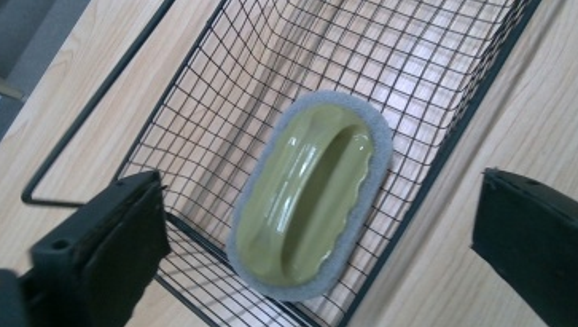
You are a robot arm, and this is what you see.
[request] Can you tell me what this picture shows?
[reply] A green scrubber with a grey sponge base lies in a black wire basket on a light wooden surface, with a gripper's dark fingers on either side.
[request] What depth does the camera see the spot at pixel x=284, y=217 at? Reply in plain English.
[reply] Somewhere near 192 mm.
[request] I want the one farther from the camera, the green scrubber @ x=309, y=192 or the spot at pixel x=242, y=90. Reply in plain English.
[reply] The spot at pixel x=242, y=90 sits farther back.
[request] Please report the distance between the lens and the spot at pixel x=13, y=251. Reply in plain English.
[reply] Around 307 mm.
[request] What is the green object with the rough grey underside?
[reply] A scrubber with a handle
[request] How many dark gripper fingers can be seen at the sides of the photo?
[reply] There are two gripper fingers.
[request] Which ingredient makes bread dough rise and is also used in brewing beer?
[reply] Yeast
